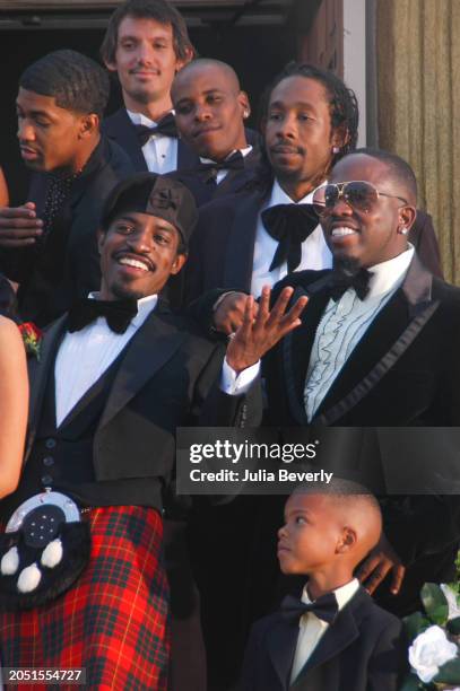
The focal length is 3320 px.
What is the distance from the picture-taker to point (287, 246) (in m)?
9.91

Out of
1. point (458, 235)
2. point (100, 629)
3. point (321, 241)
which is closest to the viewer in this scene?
point (100, 629)

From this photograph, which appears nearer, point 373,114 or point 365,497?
point 365,497

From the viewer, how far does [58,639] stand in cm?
850

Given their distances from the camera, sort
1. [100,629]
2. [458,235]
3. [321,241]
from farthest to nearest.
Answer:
[458,235]
[321,241]
[100,629]

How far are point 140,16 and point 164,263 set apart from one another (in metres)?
2.57

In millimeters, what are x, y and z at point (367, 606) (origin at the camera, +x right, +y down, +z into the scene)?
(351, 666, 8453)

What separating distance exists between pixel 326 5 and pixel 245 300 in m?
4.52

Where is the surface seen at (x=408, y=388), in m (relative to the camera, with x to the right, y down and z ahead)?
(0.47, 0.12, 8.79)

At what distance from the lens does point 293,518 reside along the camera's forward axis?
8.70 m

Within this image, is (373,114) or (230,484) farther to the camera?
(373,114)

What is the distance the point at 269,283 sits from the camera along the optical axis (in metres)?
9.88

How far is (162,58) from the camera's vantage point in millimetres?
11687

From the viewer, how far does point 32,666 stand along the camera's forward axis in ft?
27.9

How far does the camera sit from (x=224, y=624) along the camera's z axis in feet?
31.0

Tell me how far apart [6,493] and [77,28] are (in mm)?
7427

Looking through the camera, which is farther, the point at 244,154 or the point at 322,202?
the point at 244,154

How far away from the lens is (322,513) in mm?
8664

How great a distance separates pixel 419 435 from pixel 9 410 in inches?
42.8

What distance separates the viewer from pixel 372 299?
30.1 feet

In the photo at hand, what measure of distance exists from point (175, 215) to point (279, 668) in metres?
1.56

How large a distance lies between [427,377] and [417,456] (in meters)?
0.21

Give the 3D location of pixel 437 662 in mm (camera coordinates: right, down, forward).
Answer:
(513, 782, 8195)
